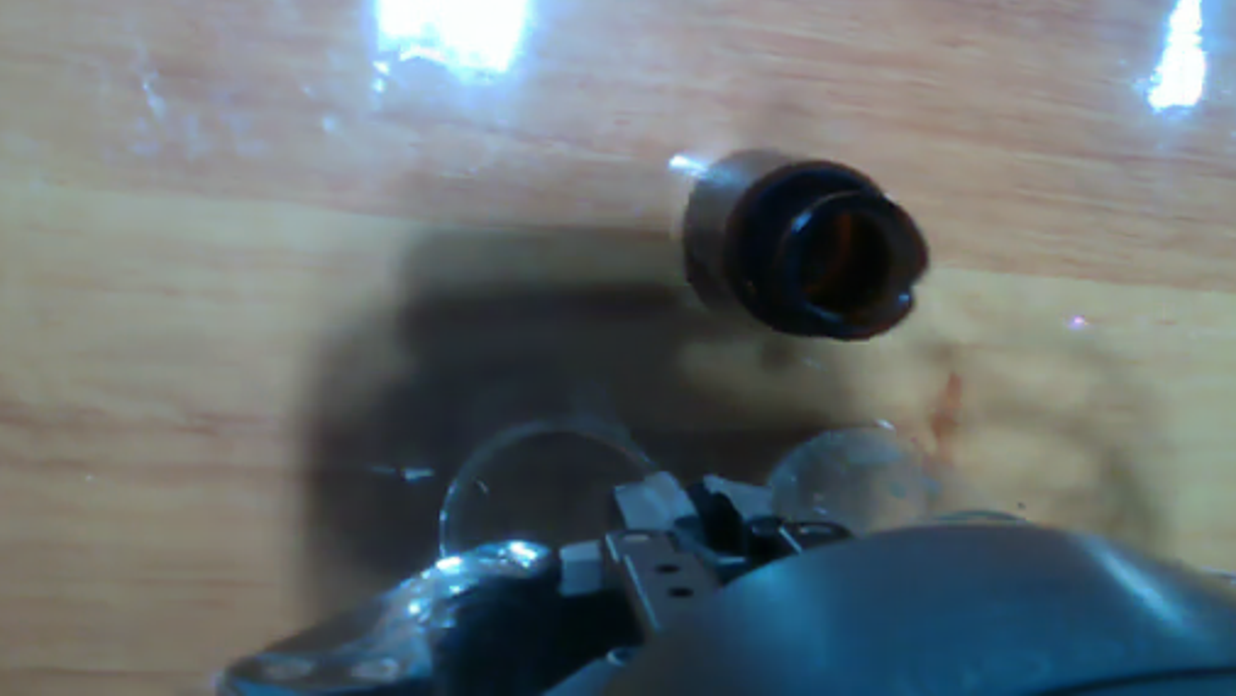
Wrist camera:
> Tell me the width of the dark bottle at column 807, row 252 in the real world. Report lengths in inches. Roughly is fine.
Looks like 2 in.
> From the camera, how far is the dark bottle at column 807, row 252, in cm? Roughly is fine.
Approximately 32 cm.
